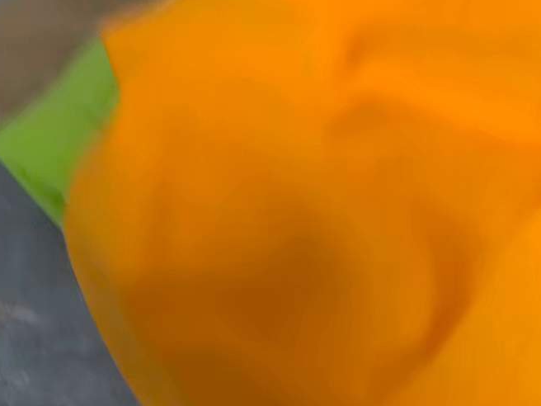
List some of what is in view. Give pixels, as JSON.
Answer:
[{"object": "shorts", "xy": [463, 238]}]

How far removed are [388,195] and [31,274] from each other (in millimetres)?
162

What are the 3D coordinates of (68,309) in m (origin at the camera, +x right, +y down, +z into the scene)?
(-0.087, 0.042, 0.242)

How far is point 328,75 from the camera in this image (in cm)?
18.4

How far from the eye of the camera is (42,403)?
0.745 feet

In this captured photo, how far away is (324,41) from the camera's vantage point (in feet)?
0.605

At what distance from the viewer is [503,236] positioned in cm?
16.7

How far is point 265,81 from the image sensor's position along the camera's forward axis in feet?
0.596

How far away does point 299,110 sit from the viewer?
182 mm

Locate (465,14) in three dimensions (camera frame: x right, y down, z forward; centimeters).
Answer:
(6.6, -6.0, 18.3)

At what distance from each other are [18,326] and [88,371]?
35mm

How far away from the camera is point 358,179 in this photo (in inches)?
6.98

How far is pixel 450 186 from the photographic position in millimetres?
174
